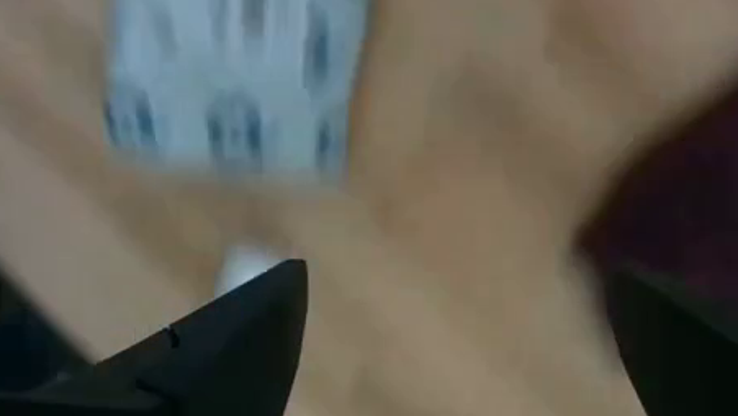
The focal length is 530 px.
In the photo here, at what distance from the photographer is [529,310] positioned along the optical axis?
0.888 ft

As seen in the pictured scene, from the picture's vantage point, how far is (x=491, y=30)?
0.256m

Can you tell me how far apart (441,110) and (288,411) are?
185mm

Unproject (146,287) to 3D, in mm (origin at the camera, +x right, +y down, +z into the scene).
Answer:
(-122, 44, 308)

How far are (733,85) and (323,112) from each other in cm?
19.7

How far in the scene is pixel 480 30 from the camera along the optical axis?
257 mm

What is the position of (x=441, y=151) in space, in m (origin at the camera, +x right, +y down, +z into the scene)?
(0.037, -0.029, 0.269)

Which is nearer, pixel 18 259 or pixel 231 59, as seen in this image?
pixel 231 59

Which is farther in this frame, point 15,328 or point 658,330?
point 15,328

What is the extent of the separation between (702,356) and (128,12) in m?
0.244

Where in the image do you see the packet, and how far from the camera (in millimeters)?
(243, 18), 232 millimeters

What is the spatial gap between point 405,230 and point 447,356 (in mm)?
72

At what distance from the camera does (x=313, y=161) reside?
240mm

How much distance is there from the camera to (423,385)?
28.6 cm

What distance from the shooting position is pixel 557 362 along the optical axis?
0.272m

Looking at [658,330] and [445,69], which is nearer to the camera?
[658,330]

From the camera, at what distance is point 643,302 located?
0.088m

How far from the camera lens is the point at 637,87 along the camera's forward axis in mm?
247
